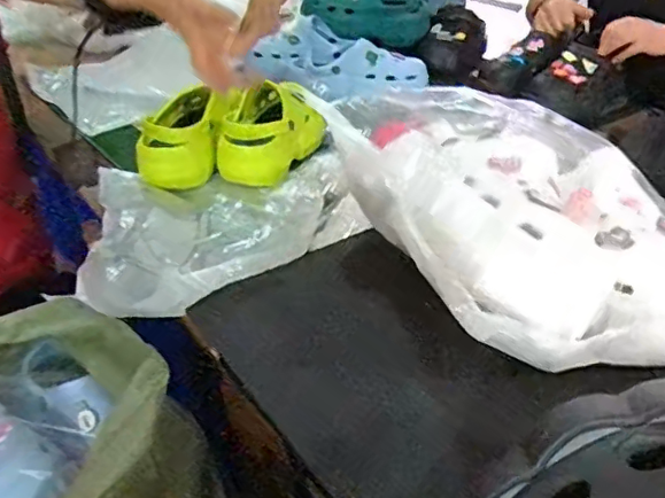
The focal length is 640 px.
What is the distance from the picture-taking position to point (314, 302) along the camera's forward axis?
0.58 metres

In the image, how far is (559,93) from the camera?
105.7cm

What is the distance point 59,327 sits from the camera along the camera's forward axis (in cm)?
63.5

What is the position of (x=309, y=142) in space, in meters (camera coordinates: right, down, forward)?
(-0.036, -0.165, 1.004)

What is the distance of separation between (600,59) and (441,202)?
33.36 inches

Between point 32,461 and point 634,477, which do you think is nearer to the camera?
point 634,477

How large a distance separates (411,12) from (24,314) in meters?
0.97

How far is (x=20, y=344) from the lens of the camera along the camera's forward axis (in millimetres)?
630

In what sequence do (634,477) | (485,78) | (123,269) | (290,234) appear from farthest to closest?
(485,78) > (290,234) > (123,269) > (634,477)

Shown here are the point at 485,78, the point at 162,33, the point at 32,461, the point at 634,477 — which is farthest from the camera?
the point at 162,33

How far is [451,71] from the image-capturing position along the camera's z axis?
1.34 meters

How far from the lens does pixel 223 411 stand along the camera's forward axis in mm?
532

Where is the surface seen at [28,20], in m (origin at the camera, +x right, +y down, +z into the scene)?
(-0.556, -0.419, 1.190)

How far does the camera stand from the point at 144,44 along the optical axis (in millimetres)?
1340

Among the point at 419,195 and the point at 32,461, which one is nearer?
the point at 419,195

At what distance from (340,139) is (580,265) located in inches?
10.82

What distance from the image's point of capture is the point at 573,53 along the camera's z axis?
3.801 feet

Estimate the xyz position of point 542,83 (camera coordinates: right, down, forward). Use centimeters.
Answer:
(36.4, -28.8, 110.7)

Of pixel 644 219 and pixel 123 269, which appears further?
pixel 123 269

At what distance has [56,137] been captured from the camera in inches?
42.98

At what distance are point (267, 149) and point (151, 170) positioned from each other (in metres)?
0.16

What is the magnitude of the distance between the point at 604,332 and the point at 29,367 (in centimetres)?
52.8

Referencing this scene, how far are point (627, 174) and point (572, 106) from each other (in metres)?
0.55
